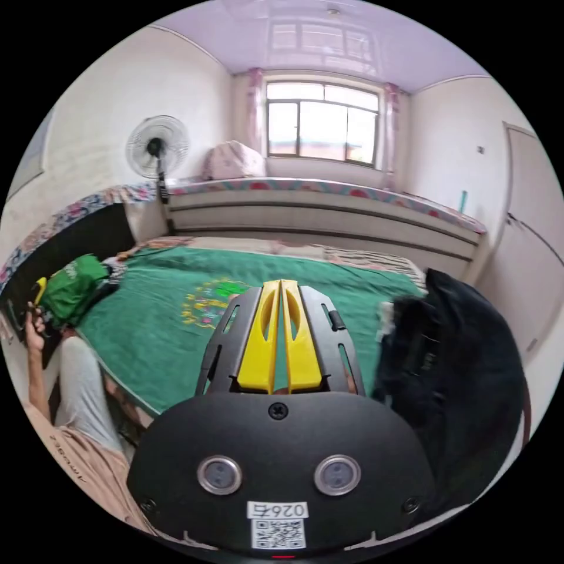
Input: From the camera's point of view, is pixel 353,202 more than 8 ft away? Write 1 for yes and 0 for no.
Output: 0
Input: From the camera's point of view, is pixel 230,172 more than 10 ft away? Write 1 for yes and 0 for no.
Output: 0
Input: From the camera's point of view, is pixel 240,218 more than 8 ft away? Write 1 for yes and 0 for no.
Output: 0
